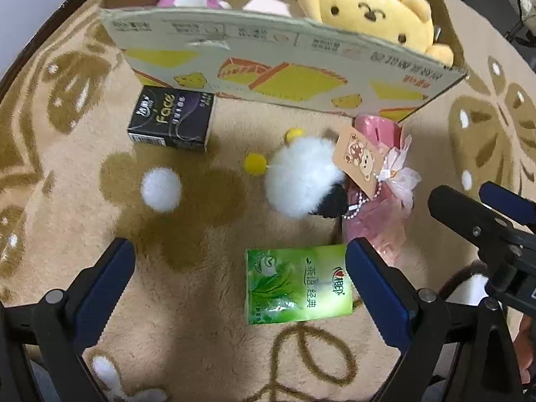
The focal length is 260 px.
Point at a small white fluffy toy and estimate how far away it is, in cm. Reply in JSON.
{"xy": [302, 173], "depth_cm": 16.7}
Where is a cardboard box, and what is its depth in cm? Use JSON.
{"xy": [302, 63], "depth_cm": 15.7}
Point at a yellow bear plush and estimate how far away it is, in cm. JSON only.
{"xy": [371, 5], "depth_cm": 12.9}
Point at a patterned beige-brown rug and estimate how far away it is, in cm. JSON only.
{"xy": [51, 186], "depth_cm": 19.2}
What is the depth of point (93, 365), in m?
0.152
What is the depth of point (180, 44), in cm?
15.1
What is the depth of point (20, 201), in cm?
19.9
